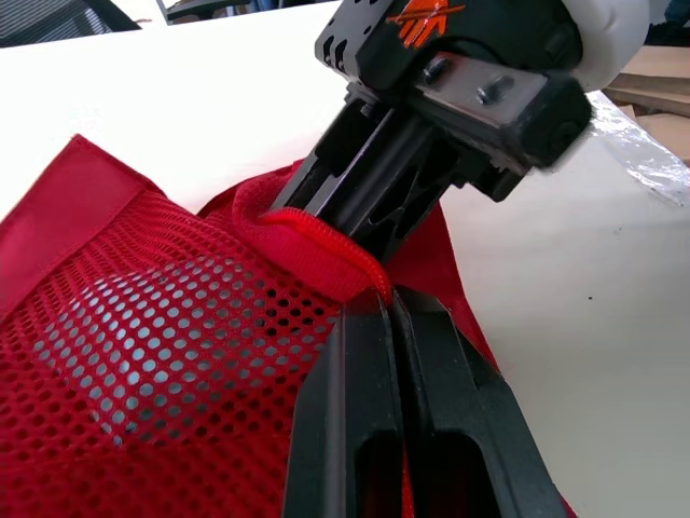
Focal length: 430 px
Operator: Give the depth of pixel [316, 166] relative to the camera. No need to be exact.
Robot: I'd say 5 in.
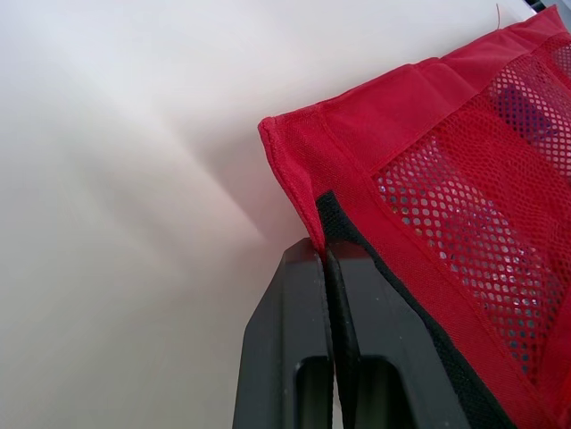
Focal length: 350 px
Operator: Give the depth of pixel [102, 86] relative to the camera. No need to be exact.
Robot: I'd say 4 in.
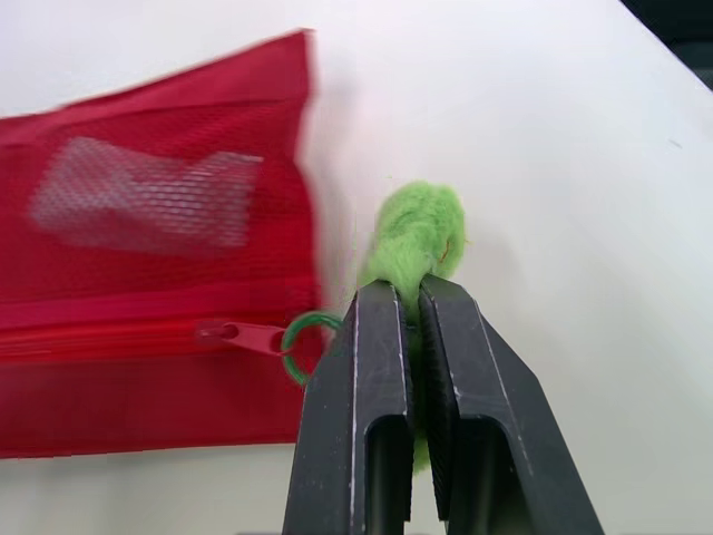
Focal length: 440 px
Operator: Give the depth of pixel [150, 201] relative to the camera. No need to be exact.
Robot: I'd say 6 in.
